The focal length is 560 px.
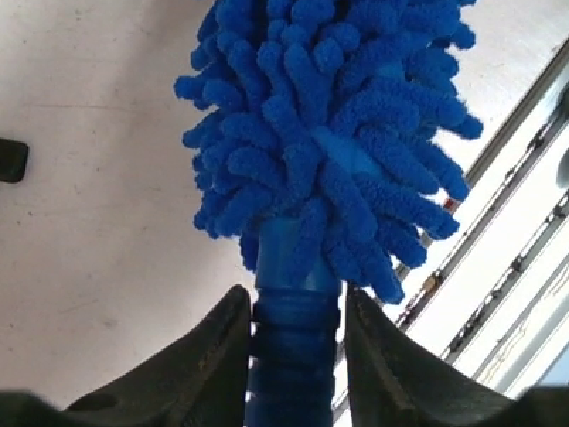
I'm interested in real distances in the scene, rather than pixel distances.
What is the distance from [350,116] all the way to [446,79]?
0.092 feet

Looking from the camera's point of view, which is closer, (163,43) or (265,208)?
(265,208)

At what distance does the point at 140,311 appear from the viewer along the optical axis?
11.32 inches

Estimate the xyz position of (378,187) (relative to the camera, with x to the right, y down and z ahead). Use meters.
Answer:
(0.022, -0.006, 0.132)

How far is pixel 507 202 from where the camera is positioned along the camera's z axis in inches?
10.90

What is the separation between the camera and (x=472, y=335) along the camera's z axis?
11.05 inches

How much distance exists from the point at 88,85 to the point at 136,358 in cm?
14.1

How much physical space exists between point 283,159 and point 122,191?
0.563 ft

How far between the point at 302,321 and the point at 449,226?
0.139 ft

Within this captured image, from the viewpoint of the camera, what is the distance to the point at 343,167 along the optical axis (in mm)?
132

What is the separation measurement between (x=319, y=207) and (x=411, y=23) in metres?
0.05

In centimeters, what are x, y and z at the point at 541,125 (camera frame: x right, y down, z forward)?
(12.8, -4.4, 27.4)

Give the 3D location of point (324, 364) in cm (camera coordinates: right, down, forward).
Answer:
(1.0, 3.7, 13.5)

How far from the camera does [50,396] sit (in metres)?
0.29

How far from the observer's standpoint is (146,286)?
11.28 inches

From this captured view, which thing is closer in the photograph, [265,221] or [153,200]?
[265,221]

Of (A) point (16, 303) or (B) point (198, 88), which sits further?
(A) point (16, 303)

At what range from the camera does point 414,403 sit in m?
0.07

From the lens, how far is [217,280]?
28.5cm

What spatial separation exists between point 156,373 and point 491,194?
229mm

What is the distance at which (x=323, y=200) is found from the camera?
134 millimetres
